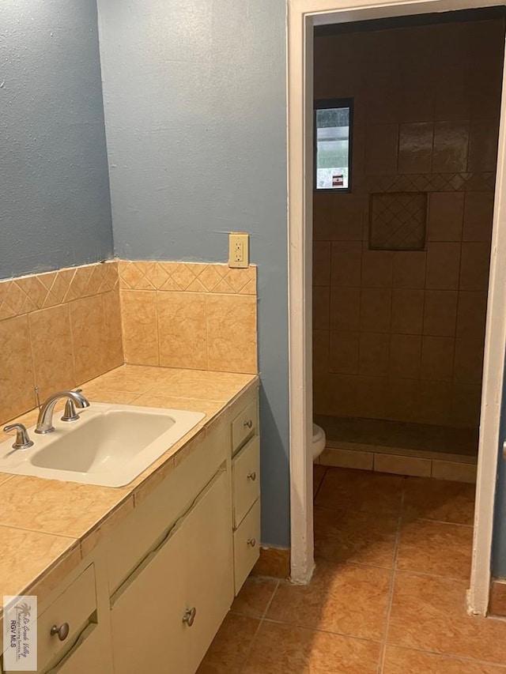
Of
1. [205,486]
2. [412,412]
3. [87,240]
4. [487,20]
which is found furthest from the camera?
[412,412]

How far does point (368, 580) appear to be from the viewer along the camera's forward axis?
2.37 metres

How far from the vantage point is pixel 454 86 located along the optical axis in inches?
129

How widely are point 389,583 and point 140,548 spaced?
4.37ft

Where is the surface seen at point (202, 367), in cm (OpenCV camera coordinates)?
(-19, 11, 225)

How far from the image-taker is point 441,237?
3459 millimetres

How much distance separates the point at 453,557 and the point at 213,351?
4.35 ft

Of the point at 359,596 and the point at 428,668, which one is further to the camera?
the point at 359,596

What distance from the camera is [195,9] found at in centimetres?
199

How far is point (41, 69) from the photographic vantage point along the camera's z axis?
5.99 feet

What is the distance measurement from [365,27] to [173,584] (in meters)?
2.98

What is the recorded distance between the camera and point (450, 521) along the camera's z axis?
278 centimetres

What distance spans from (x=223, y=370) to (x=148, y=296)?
398 mm

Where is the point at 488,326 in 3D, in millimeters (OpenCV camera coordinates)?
(762, -33, 1967)

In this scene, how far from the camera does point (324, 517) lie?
2818mm

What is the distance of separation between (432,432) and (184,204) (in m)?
2.17

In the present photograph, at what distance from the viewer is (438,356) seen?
142 inches

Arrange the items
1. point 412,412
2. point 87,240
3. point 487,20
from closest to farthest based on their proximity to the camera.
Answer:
1. point 87,240
2. point 487,20
3. point 412,412

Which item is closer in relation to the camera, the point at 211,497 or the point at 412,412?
the point at 211,497

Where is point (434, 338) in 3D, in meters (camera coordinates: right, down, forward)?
(1.08, 0.01, 3.60)

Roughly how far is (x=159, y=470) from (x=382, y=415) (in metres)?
2.56

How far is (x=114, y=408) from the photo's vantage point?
1.84 metres

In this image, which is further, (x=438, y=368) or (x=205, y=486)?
(x=438, y=368)
